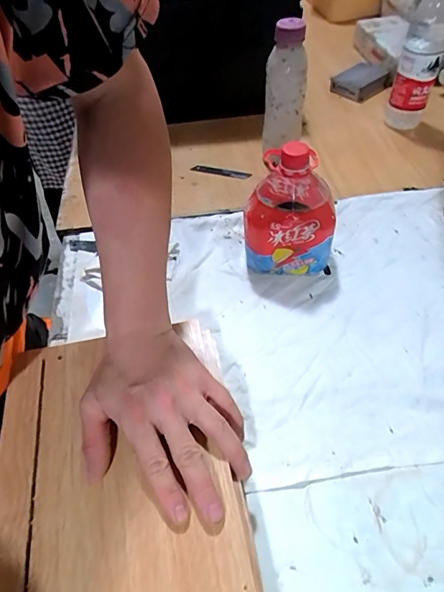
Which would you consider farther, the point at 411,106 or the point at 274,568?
the point at 411,106

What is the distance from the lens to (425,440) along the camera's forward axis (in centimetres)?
38.6

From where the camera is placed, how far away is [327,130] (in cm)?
71.4

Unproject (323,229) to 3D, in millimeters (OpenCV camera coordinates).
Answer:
(115, -75, 459)

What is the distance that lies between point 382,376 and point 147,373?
0.247 meters

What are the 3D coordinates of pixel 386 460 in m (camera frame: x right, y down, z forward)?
(0.153, 0.153, 0.377)

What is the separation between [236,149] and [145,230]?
41.8cm

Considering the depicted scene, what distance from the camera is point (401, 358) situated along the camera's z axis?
1.439ft

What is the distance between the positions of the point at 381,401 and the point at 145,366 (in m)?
0.241

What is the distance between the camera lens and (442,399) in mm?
411

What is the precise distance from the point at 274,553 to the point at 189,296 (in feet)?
0.950

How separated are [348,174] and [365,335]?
0.299 metres

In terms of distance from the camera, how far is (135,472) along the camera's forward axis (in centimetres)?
32.1

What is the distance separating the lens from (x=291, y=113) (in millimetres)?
594

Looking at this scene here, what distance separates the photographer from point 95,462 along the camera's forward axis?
1.044 ft

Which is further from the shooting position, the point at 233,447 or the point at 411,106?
the point at 411,106

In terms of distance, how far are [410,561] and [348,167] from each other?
533 mm

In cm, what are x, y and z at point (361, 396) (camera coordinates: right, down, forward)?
(14.3, 10.3, 41.5)

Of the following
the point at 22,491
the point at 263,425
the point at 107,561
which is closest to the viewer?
the point at 107,561

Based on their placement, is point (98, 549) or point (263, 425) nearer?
point (98, 549)

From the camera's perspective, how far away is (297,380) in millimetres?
431

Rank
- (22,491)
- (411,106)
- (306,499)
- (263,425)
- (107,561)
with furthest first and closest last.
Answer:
(411,106), (263,425), (306,499), (22,491), (107,561)

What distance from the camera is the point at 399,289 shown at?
496 mm
